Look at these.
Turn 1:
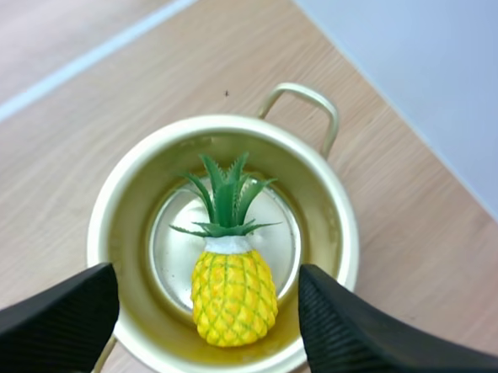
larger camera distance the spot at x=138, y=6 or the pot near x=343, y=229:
spot at x=138, y=6
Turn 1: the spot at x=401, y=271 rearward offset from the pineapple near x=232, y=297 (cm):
6.6
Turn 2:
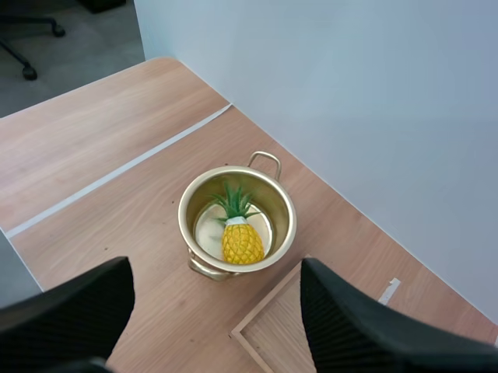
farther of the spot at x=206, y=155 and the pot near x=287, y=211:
spot at x=206, y=155
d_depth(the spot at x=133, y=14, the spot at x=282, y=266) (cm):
158.1
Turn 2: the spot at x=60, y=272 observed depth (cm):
41.1
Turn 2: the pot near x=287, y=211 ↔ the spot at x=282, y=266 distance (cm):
9.1
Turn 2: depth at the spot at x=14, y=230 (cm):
43.1
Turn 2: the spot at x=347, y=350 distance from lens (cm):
7.2
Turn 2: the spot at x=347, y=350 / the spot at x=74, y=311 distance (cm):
7.1
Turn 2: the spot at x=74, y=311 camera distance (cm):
8.0
